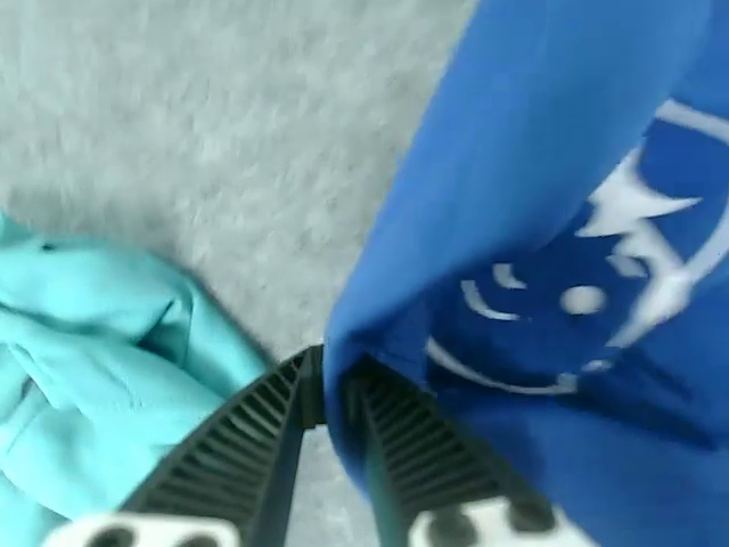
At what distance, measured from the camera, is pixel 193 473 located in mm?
87

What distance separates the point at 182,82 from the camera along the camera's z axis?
0.249m

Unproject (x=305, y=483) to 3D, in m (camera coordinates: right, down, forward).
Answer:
(-0.025, 0.088, 0.218)

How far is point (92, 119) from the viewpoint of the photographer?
257 mm

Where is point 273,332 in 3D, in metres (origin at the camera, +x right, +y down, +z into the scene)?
(-0.040, 0.026, 0.227)

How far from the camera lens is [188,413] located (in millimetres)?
195

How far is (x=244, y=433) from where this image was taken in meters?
0.097

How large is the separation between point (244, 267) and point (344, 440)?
0.415ft

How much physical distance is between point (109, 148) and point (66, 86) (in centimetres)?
4.4

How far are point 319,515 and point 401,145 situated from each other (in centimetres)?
16.0

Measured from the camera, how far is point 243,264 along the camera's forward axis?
0.232 meters

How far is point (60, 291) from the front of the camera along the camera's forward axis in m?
0.196

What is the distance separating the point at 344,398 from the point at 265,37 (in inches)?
7.45

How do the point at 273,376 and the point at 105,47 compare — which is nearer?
the point at 273,376

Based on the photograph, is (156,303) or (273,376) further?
(156,303)

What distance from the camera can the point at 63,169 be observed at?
10.18 inches

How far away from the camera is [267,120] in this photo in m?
0.237

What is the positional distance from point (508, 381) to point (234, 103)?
0.173 metres

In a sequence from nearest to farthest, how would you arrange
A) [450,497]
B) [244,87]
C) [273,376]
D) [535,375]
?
[450,497], [273,376], [535,375], [244,87]

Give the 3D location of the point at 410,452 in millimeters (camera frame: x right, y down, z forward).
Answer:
(9, 33, 94)

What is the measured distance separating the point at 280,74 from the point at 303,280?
96 millimetres

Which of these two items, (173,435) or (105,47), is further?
(105,47)

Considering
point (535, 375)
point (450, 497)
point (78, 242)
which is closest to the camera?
point (450, 497)
